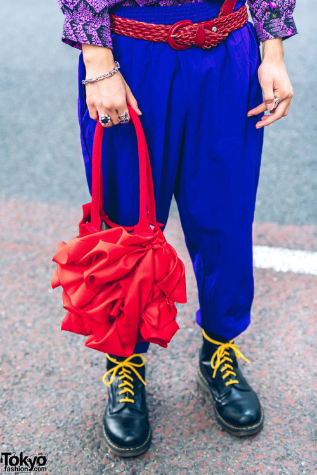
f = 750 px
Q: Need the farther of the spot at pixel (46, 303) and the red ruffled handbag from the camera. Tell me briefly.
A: The spot at pixel (46, 303), by depth.
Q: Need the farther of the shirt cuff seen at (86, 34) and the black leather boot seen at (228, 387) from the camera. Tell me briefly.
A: The black leather boot, by depth.
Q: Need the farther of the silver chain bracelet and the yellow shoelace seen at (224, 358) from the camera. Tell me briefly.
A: The yellow shoelace, by depth.
